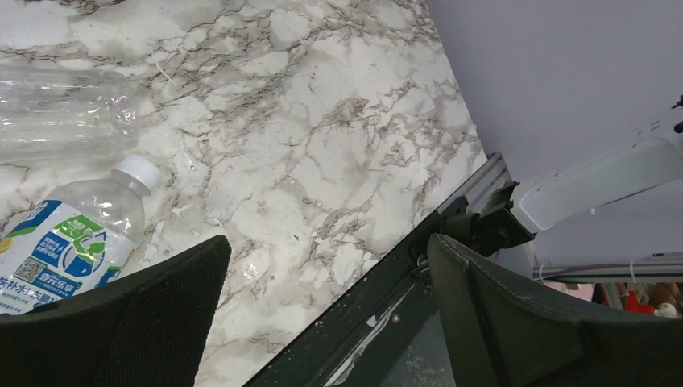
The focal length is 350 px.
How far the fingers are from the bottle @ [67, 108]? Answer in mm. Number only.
269
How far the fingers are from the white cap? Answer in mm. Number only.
195
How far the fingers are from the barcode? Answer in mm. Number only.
184
